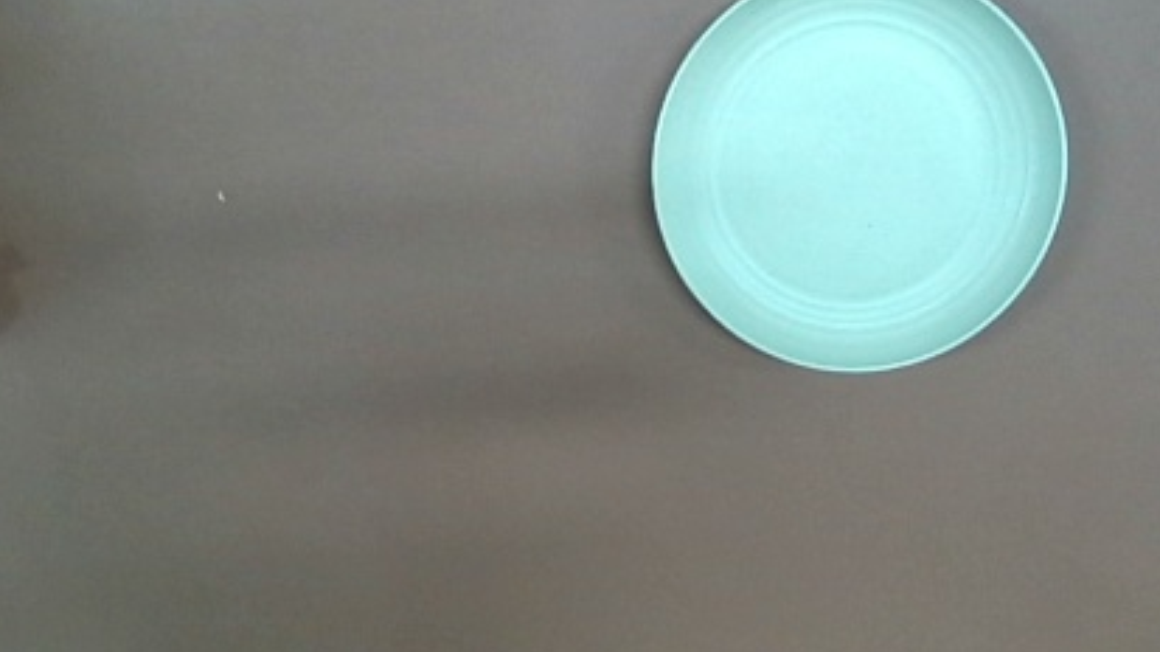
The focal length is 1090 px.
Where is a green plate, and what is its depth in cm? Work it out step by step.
Location: (863, 127)
Edges: (653, 165), (1065, 165)
Size in the image = 1065 - 653 = 412 px
Actual size ≈ 22.5 cm
Distance from the camera = focal length * actual size / size in the image = 1090 * 22.5 / 412 = 59.5 cm
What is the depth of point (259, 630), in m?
0.707
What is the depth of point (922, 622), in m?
0.686
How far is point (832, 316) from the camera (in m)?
0.626
